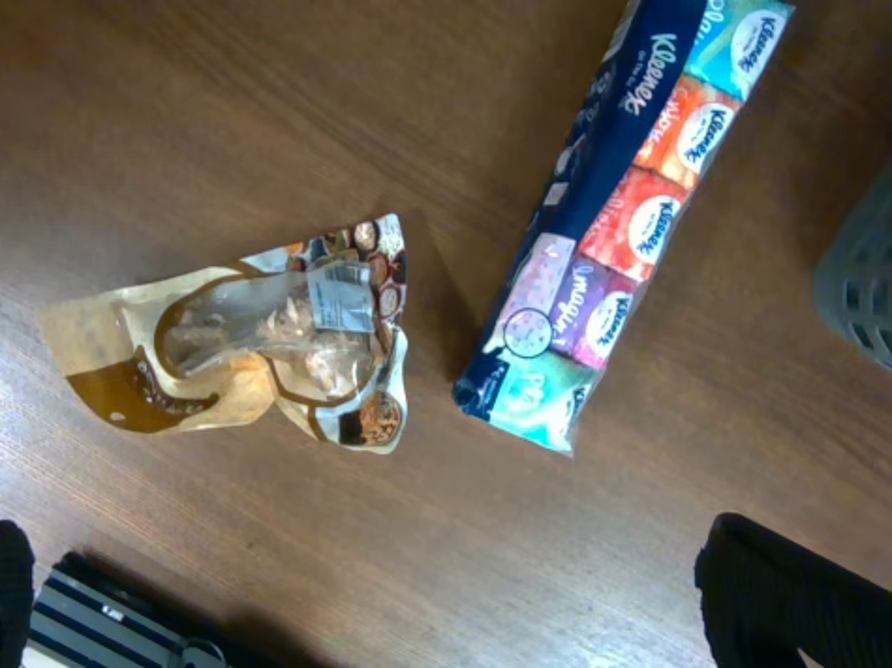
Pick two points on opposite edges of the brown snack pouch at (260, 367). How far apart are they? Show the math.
Physical size: about 17.7 cm
Opposite edges: (94, 412), (400, 330)
Size in the image = sqrt((400 - 94)^2 + (412 - 330)^2) = 317 px
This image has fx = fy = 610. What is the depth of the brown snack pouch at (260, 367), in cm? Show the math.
Depth = focal length * physical size / size in the image = 610 * 17.7 / 317 = 34.1 cm
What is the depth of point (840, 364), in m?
0.392
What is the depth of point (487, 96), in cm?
37.1
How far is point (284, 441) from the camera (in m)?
0.403
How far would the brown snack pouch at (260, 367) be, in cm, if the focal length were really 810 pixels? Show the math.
Depth = focal length * physical size / size in the image = 810 * 17.7 / 317 = 45.2 cm
